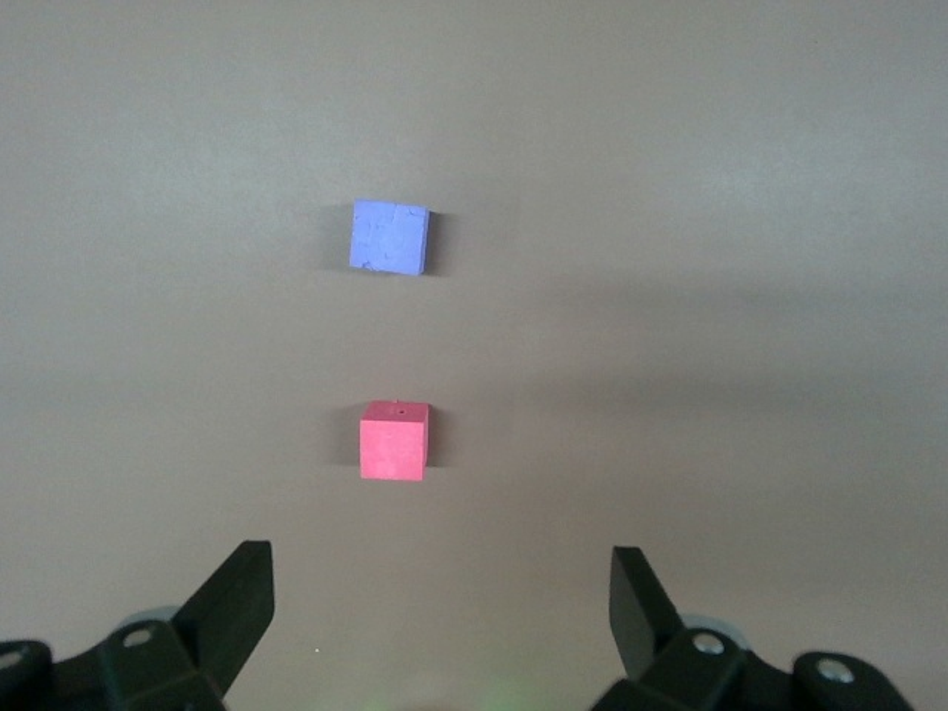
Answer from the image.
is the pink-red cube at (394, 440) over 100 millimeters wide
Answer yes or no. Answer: no
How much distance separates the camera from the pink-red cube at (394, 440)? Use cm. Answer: Roughly 53.9 centimeters from the viewpoint.
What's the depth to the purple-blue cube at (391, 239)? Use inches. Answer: It's about 19.6 inches away.
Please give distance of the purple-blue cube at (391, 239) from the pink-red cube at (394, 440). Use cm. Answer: 18.5 centimeters
